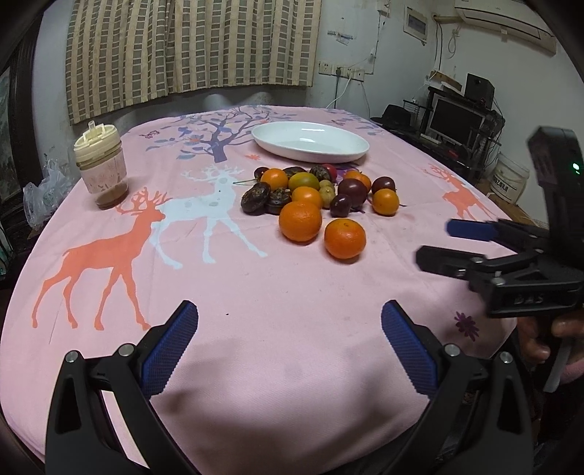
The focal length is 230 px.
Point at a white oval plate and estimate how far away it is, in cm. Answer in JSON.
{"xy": [311, 142], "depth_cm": 48.6}
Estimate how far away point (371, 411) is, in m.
0.109
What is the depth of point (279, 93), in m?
1.121
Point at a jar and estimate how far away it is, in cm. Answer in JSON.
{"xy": [108, 178], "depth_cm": 24.2}
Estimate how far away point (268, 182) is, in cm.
29.0
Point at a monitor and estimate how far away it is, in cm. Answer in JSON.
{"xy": [453, 121], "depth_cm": 109.8}
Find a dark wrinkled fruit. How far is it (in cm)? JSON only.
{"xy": [254, 198], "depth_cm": 25.6}
